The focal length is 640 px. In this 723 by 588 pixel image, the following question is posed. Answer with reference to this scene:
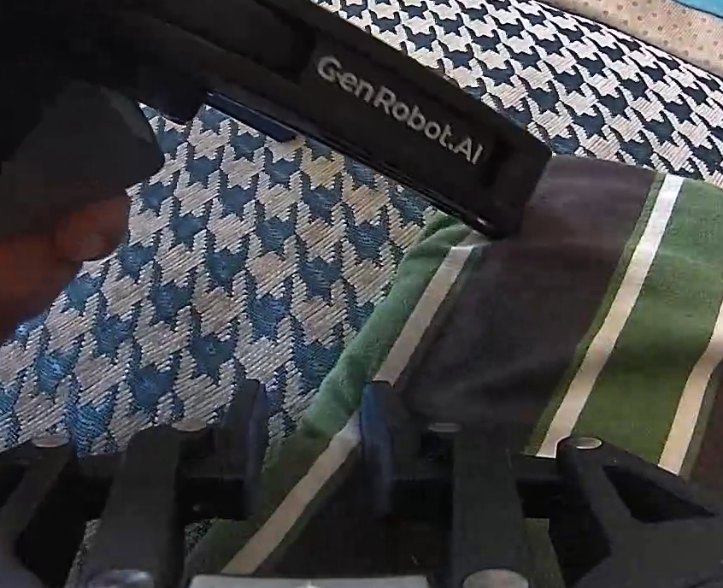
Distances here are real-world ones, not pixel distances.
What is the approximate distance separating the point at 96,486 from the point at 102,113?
0.08 metres

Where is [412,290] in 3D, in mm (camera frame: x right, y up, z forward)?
(13, 1, 169)

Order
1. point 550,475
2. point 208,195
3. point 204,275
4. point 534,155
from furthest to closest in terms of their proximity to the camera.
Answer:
point 208,195 > point 204,275 > point 534,155 > point 550,475

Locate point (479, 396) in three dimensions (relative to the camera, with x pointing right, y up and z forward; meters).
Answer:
(0.029, -0.025, 0.151)

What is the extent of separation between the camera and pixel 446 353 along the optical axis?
0.16m

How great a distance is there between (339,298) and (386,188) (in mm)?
51

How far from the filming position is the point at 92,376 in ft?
0.57

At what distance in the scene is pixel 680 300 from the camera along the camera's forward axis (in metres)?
0.15

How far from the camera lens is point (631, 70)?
0.899ft

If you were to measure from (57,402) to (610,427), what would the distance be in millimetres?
148

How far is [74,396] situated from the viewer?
0.559ft

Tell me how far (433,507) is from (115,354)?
12.4 cm

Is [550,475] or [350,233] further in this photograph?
[350,233]

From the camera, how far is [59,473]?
7.8 cm

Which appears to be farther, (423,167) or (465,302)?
(465,302)

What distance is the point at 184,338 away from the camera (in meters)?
0.19

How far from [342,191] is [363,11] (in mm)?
144

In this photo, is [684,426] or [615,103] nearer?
[684,426]

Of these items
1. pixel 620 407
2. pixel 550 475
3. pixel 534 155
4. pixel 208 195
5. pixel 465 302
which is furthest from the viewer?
pixel 208 195

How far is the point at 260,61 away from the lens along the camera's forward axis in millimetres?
98

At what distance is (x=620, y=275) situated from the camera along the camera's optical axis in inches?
6.35

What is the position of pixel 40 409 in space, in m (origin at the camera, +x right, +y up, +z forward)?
(-0.092, -0.035, 0.166)

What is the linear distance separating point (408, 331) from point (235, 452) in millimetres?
75
